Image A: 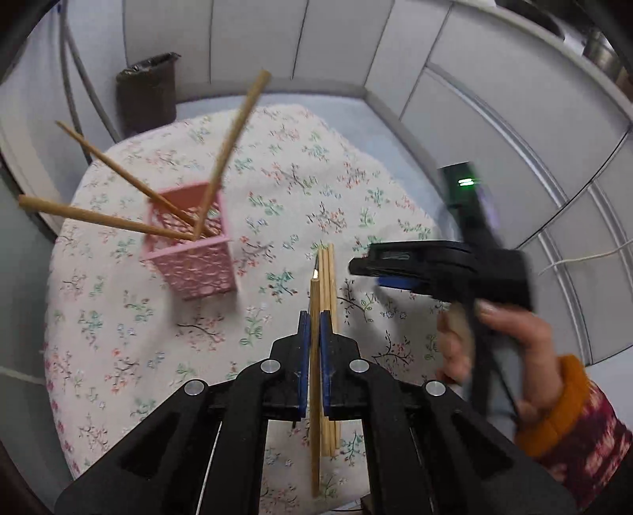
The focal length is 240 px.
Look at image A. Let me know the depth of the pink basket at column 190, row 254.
The depth is 17.8 centimetres.
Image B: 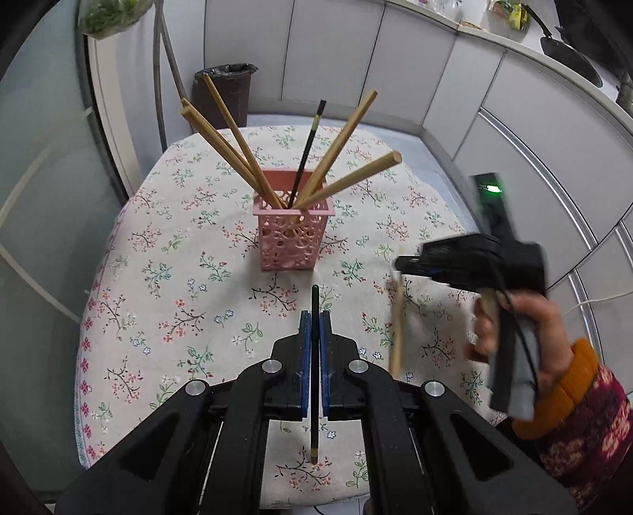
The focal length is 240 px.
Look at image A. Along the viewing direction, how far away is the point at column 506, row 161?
Roughly 52.3 centimetres from the viewpoint.
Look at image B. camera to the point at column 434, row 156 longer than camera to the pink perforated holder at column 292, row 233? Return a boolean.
true
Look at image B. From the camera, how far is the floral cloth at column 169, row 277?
I'd estimate 27.3 centimetres.
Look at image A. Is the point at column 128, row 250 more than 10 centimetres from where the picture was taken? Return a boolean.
true
